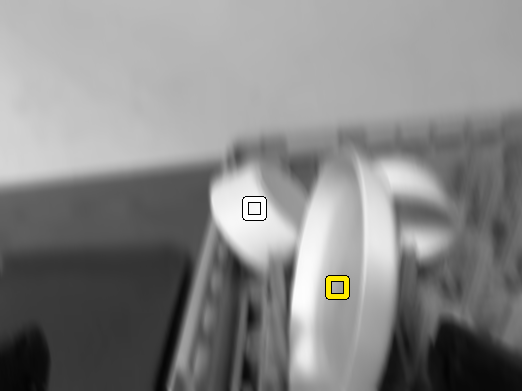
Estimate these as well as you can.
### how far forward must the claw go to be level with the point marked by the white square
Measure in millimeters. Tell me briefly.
About 241mm.

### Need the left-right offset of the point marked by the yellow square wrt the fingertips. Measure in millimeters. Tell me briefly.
Maybe 78mm to the right.

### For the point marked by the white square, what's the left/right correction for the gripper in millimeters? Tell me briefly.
18mm to the right, more or less.

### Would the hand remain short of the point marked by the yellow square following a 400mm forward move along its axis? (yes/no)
No

